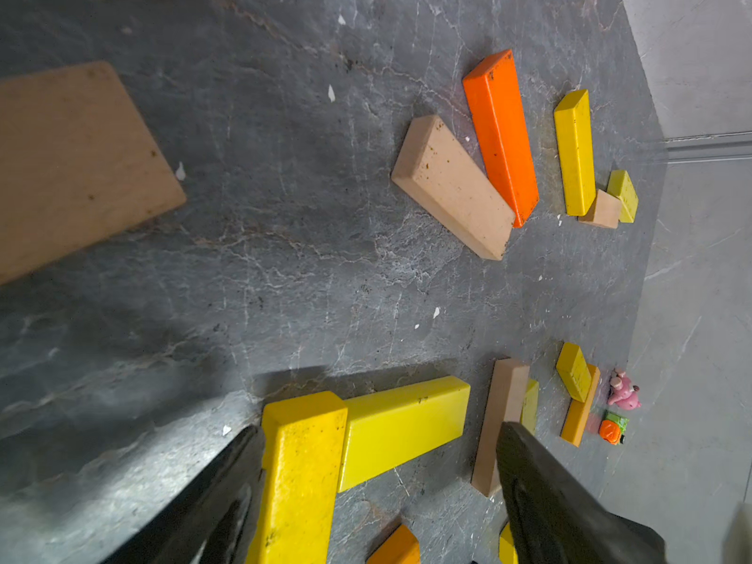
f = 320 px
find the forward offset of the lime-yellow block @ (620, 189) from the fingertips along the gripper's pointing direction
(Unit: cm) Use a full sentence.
The along-axis distance from the fingertips to the lime-yellow block @ (620, 189) works out to 27.7 cm.
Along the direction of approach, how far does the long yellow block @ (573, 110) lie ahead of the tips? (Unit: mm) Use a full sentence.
Along where the gripper points, the separation between its tips and the long yellow block @ (573, 110) is 187 mm.
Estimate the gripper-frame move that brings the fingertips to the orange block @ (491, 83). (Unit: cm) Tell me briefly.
Move 5.4 cm right, 9.5 cm up and 11.4 cm forward.
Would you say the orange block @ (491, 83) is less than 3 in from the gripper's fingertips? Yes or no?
No.
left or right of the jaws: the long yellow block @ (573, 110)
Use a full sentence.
To bring the tool in line with the long yellow block @ (573, 110), nudge it right.
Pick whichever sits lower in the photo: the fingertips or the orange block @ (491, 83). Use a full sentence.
In the photo, the fingertips appear lower than the orange block @ (491, 83).
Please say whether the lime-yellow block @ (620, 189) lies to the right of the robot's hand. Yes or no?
Yes.
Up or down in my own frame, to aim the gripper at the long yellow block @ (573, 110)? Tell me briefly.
Shift up.
